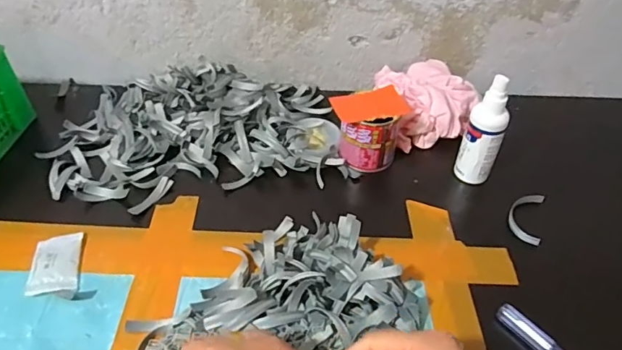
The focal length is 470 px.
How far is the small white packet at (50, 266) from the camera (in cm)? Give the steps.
Edge pixels: (69, 233), (69, 299)
Real size ≈ 6.0 cm
Size in the image = 299 − 233 = 66 px
Distance from the camera = focal length × real size ÷ size in the image = 470 × 6.0 ÷ 66 = 42.7 cm
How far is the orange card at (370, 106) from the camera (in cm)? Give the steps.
Edge pixels: (335, 114), (405, 100)
Real size ≈ 7.8 cm
Size in the image = √((405 − 335)² + (114 − 100)²) = 71 px
Distance from the camera = focal length × real size ÷ size in the image = 470 × 7.8 ÷ 71 = 51.6 cm
